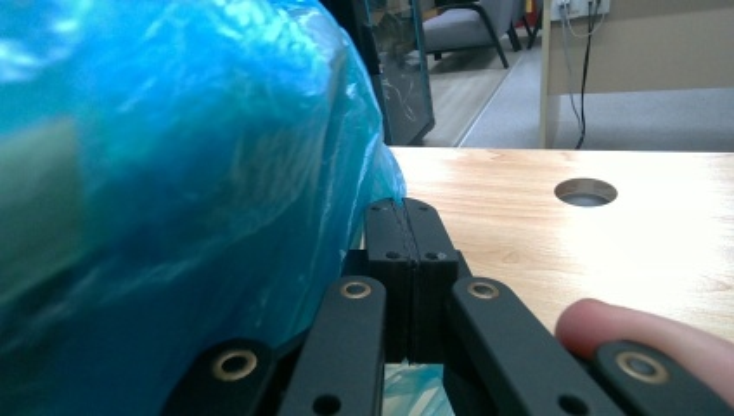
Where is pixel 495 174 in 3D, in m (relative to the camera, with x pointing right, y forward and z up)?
(0.140, 0.399, 0.037)

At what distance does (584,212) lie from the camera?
12.43 inches

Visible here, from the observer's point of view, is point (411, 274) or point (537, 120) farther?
point (537, 120)

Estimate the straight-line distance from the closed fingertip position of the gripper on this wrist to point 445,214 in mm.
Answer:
255

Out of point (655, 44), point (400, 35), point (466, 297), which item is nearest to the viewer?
point (466, 297)

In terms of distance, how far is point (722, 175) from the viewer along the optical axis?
1.040ft

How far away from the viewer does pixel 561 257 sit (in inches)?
10.98

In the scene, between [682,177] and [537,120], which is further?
[537,120]

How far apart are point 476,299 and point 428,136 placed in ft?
7.02

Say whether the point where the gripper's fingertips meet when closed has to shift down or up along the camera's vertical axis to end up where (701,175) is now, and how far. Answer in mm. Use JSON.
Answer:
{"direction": "up", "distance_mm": 37}

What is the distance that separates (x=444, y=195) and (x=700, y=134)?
1.82 m

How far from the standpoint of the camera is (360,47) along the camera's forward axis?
1389mm

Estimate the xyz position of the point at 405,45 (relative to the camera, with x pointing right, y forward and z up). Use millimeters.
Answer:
(189, 1728, 753)

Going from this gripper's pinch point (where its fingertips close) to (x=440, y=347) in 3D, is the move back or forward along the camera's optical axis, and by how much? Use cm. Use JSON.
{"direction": "back", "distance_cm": 3.0}

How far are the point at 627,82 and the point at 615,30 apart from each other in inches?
6.94

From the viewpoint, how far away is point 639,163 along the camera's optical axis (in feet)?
1.18

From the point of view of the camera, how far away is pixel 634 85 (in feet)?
4.09

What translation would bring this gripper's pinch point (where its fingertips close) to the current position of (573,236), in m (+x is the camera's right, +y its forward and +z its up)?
(0.156, 0.182, -0.013)

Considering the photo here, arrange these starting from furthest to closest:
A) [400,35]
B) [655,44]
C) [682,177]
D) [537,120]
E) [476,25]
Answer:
[476,25] → [537,120] → [400,35] → [655,44] → [682,177]

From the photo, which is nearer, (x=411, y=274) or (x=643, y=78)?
(x=411, y=274)

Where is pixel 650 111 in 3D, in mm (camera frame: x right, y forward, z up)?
(1411, 1842, 481)

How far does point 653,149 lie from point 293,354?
1941 mm

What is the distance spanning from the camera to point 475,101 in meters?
2.46

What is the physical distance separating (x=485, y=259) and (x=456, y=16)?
3.09 metres

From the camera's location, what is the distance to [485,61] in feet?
10.63

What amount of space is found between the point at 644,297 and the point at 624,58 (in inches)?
51.90

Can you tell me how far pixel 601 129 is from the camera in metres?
1.80
